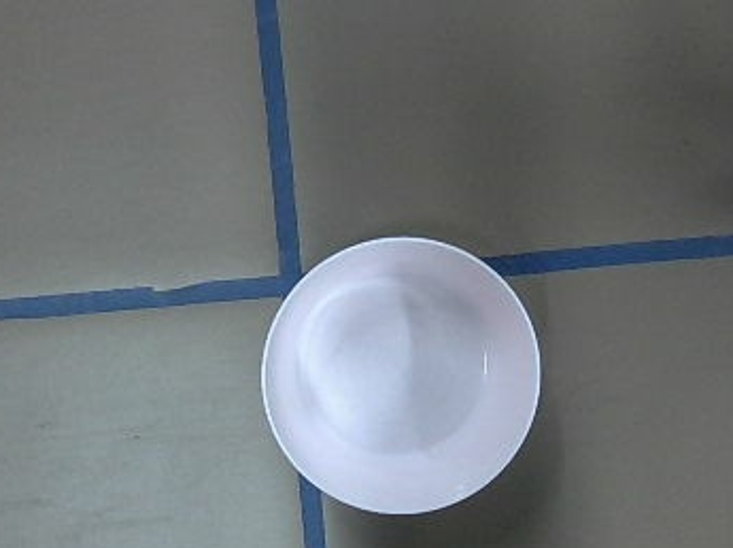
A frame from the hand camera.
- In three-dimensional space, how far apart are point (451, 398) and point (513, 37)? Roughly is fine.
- About 17cm
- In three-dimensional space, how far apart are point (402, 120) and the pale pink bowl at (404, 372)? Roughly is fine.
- About 12cm
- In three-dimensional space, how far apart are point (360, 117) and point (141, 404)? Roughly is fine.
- About 17cm
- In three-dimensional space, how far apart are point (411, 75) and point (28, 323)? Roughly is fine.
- About 21cm
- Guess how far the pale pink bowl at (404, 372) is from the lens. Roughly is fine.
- About 46cm
